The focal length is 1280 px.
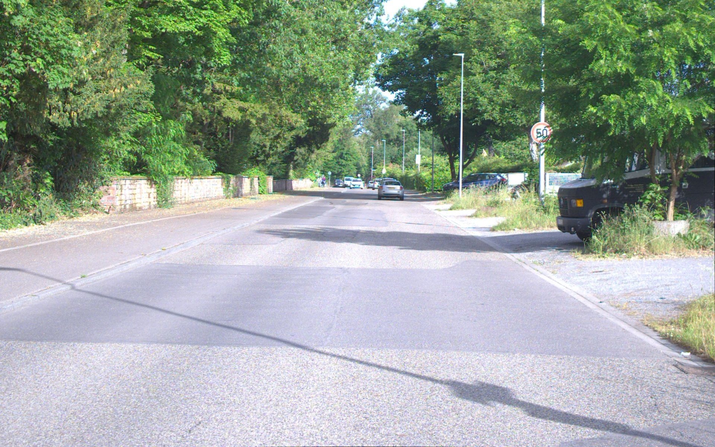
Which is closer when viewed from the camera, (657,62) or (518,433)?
(518,433)

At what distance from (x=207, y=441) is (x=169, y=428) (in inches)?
17.6

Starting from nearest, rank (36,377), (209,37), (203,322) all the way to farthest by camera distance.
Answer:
1. (36,377)
2. (203,322)
3. (209,37)

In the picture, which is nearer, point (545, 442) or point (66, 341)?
point (545, 442)

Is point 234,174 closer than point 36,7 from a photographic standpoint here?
No

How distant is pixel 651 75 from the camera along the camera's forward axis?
2119 cm

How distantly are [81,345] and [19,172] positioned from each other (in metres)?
19.7

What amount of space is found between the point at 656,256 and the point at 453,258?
3.45m

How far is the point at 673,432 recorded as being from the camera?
7648 millimetres

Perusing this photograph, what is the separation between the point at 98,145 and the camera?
3899 centimetres

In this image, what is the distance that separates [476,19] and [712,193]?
4932cm

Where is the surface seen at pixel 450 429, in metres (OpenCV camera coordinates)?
(0.56, 1.24, 7.59)

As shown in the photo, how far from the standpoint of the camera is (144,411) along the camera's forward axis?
7.94m

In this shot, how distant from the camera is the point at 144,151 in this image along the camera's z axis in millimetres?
44859

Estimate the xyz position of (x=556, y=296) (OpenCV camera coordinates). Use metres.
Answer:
(2.49, 0.96, 15.78)

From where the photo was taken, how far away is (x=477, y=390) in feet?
29.2

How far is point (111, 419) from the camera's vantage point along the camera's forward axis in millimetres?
7688

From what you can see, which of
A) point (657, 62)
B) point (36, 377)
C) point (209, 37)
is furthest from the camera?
point (209, 37)

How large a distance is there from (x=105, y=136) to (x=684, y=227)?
18.4 m

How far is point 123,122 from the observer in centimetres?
3204

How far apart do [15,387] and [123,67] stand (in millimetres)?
21291

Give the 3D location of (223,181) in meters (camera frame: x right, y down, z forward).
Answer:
(-6.71, -1.89, 65.41)

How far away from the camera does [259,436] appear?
727 centimetres
